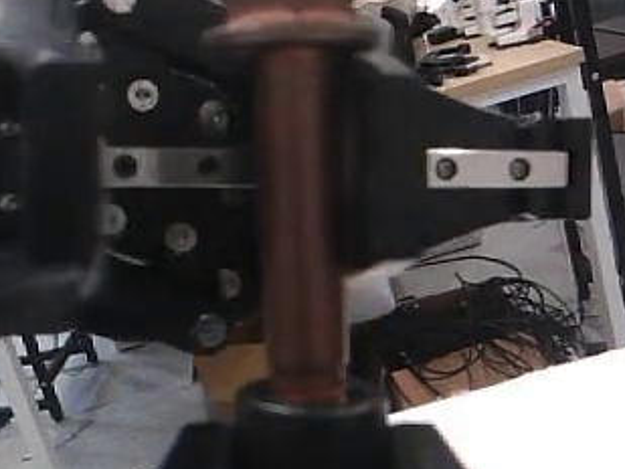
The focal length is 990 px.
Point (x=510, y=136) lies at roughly 0.19 m from the camera.
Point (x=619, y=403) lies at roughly 0.69 m from the camera.
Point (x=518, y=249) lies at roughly 2.75 m from the camera.
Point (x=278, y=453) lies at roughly 0.11 m from the camera.
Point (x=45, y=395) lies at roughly 2.57 m from the camera.
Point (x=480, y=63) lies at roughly 1.81 m from the camera.
